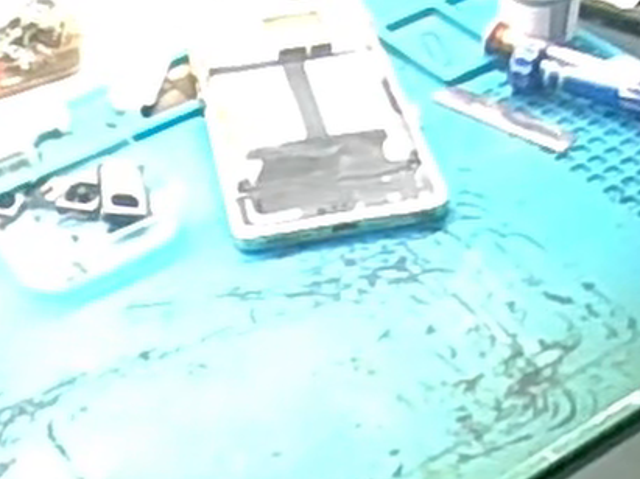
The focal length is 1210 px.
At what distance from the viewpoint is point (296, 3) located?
20.47 inches

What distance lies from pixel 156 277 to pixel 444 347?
99 millimetres

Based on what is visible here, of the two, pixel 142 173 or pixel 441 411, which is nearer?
pixel 441 411

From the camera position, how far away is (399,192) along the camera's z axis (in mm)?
423

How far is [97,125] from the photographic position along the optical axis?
470mm

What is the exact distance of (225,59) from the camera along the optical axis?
49.0cm

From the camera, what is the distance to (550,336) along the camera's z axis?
1.244ft

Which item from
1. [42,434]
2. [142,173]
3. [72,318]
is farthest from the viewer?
[142,173]

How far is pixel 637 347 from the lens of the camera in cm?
37.3

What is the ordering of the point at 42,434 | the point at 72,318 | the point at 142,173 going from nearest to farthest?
1. the point at 42,434
2. the point at 72,318
3. the point at 142,173

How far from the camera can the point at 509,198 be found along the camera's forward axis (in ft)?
1.411

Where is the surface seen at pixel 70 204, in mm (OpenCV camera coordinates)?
(-89, -13, 431)

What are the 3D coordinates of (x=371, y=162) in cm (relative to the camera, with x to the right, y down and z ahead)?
(1.8, -2.7, 43.3)

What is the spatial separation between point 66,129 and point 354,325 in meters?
0.154

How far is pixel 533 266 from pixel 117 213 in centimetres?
14.2

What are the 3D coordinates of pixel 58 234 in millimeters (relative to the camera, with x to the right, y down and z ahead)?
(-92, -2, 422)

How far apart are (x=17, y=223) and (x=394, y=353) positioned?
0.144 metres

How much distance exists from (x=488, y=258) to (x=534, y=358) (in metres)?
0.046

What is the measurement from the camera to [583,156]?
447 millimetres

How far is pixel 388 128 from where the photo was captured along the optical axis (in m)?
0.448

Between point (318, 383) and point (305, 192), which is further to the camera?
point (305, 192)

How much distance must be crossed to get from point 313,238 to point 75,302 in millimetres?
83

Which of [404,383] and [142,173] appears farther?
[142,173]
